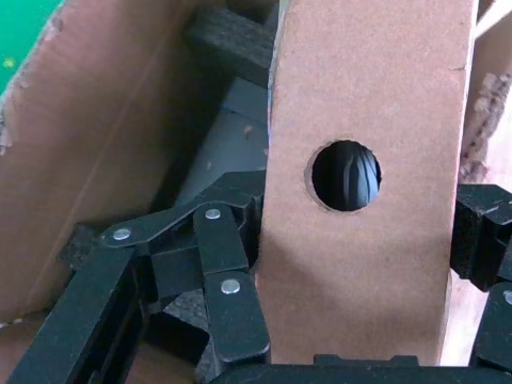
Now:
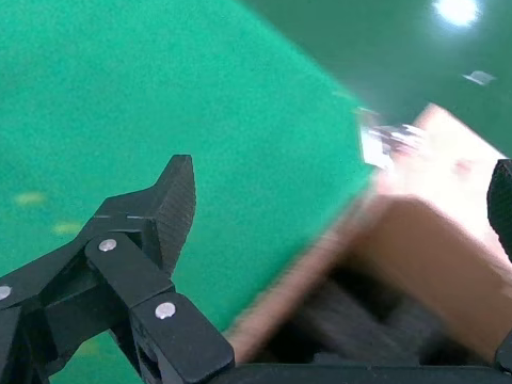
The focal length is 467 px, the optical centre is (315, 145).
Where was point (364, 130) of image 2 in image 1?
out of view
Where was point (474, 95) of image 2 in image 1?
out of view
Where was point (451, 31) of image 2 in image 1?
out of view
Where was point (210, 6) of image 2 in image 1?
out of view
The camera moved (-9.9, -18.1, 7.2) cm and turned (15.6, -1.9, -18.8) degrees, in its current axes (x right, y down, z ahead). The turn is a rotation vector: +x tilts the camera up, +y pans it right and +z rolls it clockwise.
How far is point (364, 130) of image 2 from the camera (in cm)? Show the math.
In image 1: out of view, so can't triangulate
Depth ≈ 55.1 cm
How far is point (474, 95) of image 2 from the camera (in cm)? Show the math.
In image 1: out of view, so can't triangulate
Depth ≈ 57.8 cm
